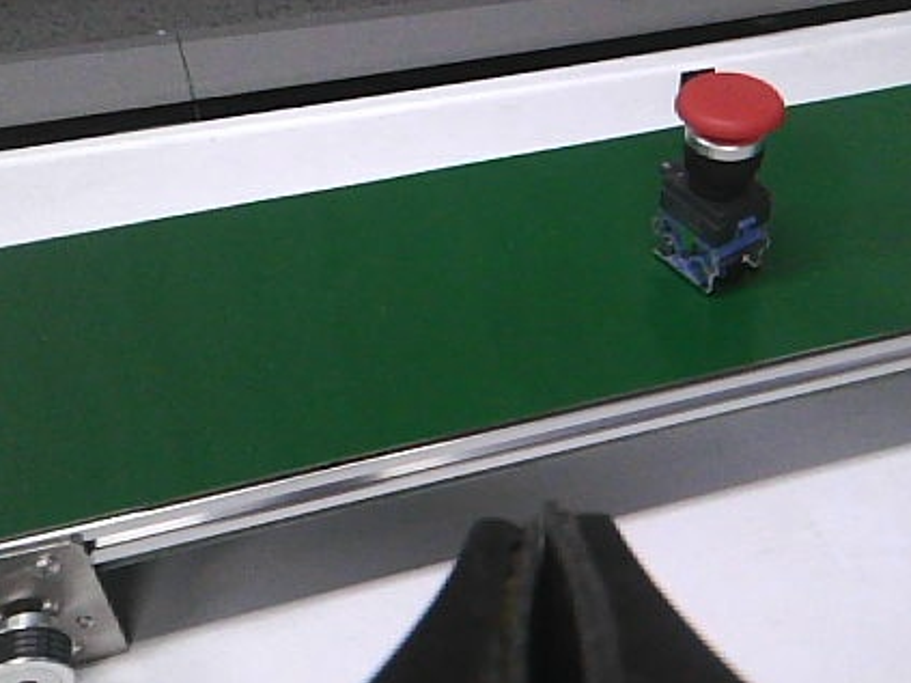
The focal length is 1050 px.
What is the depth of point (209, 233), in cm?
43.1
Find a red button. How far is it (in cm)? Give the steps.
Position in the image: (729, 106)
Endpoints: (677, 108), (785, 108)
Span in the image = 785 - 677 = 108 px
Physical span ≈ 3.6 cm
Depth = focal length · physical span / span in the image = 1050 · 3.6 / 108 = 35.0 cm
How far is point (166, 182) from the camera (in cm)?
56.8
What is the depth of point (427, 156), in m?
0.588
